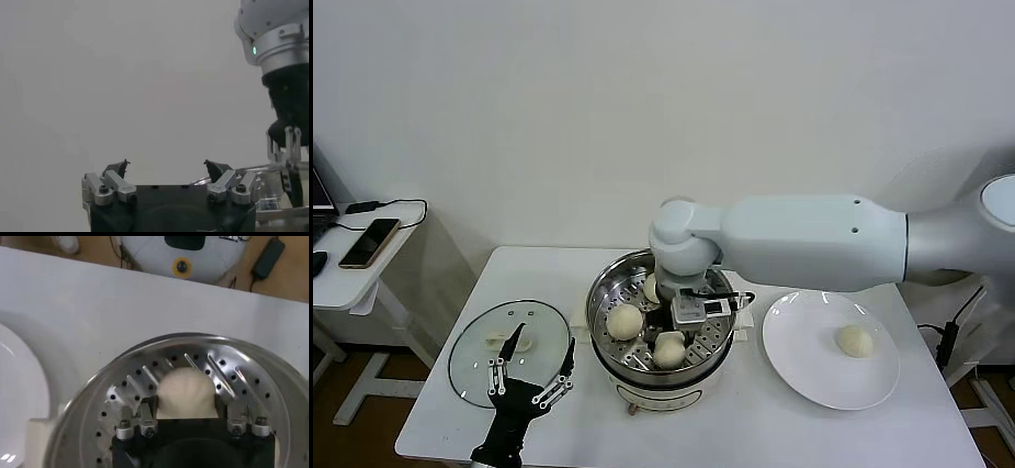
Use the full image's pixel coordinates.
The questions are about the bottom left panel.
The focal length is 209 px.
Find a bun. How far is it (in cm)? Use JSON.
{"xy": [186, 392], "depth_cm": 22.8}
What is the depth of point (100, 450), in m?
0.27
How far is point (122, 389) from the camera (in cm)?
26.0
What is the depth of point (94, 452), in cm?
26.9
